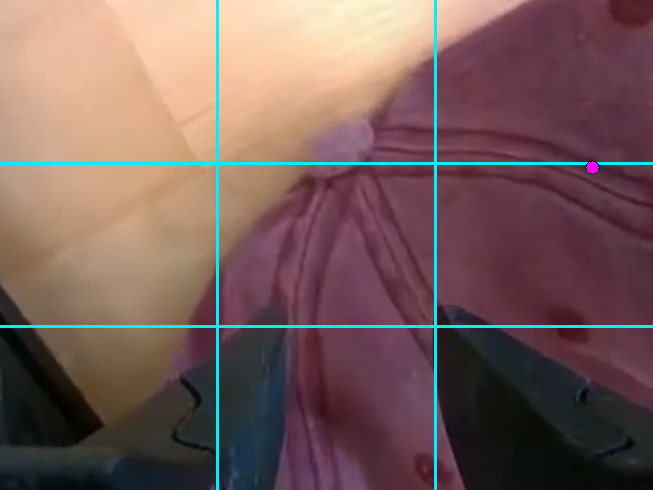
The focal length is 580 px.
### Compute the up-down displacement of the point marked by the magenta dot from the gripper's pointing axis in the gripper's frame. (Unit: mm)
25 up

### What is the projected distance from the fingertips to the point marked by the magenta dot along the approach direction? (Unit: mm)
25

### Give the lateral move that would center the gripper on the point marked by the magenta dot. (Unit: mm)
55 to the right

